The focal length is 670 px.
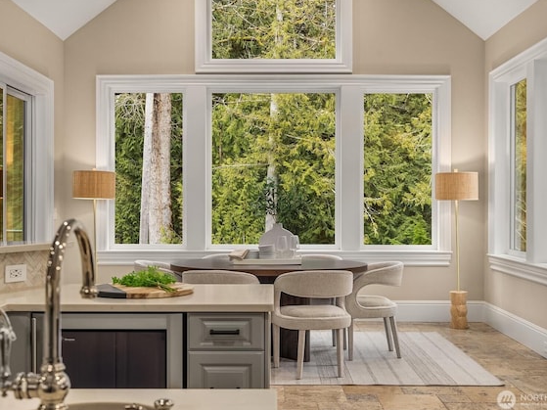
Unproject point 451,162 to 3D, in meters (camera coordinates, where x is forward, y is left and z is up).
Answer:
(6.96, -1.84, 0.44)

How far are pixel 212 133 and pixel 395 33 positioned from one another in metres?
2.16

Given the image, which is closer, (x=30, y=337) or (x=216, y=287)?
(x=30, y=337)

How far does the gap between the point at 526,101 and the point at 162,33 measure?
11.9 feet

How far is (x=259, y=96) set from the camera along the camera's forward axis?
23.2 ft

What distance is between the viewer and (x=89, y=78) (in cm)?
693

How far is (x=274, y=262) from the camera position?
203 inches

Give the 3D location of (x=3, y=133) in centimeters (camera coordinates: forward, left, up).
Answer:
(582, 234, 62)

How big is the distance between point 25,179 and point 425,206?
4014mm

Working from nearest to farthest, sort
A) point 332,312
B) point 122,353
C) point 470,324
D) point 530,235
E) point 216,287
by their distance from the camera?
point 122,353, point 216,287, point 332,312, point 530,235, point 470,324

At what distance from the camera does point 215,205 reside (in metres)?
7.12

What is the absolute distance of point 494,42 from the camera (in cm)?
665

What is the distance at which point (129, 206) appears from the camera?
7091mm

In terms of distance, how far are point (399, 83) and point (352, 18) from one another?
0.83 meters

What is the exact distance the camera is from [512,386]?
4.44 metres

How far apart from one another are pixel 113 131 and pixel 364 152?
2.65m

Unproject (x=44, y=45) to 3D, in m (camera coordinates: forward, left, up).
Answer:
(6.41, 2.18, 1.52)

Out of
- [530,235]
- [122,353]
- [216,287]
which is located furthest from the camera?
[530,235]

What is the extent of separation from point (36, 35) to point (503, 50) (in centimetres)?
438

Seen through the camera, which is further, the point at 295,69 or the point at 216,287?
the point at 295,69

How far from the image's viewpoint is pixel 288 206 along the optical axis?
23.2ft

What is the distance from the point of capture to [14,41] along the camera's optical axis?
5709mm

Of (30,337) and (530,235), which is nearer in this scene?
(30,337)
